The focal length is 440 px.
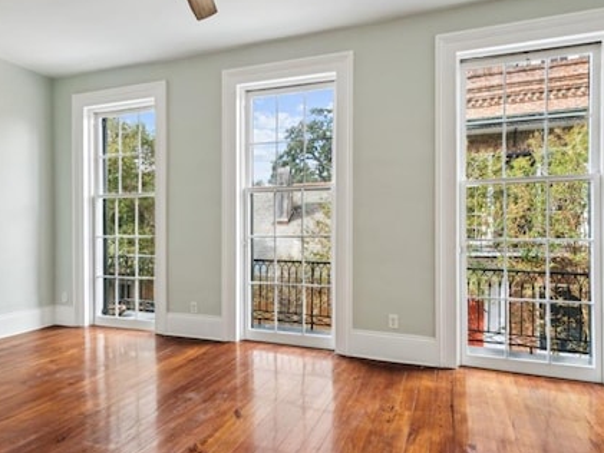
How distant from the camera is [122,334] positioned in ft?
15.1

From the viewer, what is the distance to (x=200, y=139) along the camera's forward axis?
4566mm

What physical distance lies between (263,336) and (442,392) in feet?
6.12

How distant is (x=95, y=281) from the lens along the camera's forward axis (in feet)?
16.5

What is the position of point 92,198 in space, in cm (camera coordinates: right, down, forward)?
(-252, -33, 505)

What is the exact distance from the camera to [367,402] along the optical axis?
9.63ft

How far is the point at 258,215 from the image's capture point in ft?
14.8

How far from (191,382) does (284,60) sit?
3032mm

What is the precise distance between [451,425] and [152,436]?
67.9 inches

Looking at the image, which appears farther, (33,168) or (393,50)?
(33,168)

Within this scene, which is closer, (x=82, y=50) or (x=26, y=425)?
(x=26, y=425)

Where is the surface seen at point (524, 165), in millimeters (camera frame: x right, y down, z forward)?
(1775, -487, 3722)

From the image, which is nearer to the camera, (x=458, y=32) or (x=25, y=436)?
(x=25, y=436)

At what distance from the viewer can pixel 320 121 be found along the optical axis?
170 inches

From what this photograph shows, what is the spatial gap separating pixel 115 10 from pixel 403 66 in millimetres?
2485

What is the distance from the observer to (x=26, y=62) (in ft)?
15.1

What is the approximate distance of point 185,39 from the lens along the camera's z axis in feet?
13.7

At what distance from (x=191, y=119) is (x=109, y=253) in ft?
6.23

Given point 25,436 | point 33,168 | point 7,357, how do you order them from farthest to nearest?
point 33,168, point 7,357, point 25,436

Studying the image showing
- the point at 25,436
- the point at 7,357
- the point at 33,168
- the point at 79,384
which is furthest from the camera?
the point at 33,168

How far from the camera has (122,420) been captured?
250 centimetres

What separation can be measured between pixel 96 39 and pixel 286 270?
114 inches

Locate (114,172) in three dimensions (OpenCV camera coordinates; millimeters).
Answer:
(-2251, -639, 5064)
